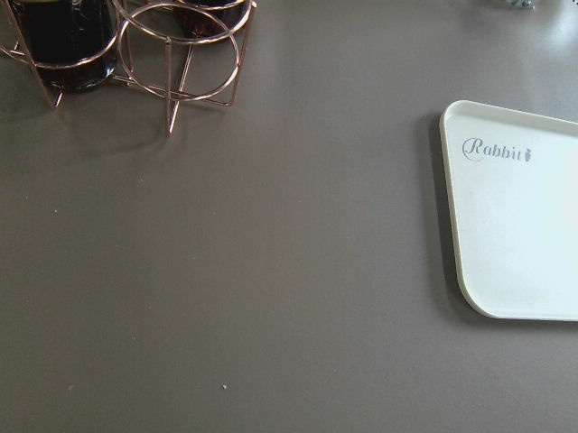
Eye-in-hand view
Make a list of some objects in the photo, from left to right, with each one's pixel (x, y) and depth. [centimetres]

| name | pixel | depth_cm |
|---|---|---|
| dark glass bottle | [54, 32] | 27.6 |
| copper wire rack | [177, 59] | 37.5 |
| dark glass bottle | [194, 25] | 36.8 |
| white tray | [512, 175] | 43.6 |

